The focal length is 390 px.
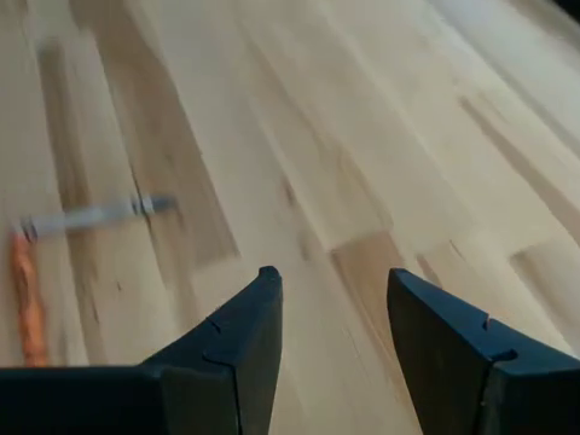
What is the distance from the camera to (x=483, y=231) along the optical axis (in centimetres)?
22.2

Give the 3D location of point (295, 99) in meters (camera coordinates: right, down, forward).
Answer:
(0.004, -0.083, 0.276)

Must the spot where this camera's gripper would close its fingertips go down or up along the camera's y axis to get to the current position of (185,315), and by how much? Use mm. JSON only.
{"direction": "down", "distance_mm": 32}

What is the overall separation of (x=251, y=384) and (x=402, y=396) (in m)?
0.142

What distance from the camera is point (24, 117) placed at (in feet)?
0.900

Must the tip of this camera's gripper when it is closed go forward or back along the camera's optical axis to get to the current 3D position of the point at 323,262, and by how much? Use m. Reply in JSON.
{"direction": "forward", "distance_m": 0.107}

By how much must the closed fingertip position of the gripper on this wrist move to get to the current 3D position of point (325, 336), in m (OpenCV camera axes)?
(0.003, 0.041, 0.088)

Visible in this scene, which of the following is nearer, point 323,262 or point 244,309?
point 244,309

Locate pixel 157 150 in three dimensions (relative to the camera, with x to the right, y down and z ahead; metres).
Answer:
(-0.086, -0.044, 0.257)

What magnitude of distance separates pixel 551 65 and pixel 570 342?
209 mm

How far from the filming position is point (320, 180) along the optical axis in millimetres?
242

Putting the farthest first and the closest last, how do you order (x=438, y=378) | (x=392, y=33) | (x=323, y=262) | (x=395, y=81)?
(x=392, y=33) → (x=395, y=81) → (x=323, y=262) → (x=438, y=378)

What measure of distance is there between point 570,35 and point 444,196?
7.79 inches

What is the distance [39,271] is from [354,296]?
173 millimetres

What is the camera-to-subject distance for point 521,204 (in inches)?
9.03

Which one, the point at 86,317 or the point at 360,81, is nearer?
the point at 86,317

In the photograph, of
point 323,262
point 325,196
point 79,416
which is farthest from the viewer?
point 325,196

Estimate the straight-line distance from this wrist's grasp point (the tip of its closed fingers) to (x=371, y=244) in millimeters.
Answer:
116

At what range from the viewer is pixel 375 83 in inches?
11.08

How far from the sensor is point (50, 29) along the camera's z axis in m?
0.320

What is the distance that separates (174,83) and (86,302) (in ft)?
0.536

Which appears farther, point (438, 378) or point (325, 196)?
point (325, 196)

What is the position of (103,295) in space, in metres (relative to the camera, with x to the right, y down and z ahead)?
(-0.099, 0.041, 0.211)

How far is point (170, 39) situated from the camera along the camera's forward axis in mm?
311

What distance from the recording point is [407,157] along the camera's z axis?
24.9 centimetres

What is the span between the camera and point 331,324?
200mm

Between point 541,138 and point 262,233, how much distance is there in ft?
0.642
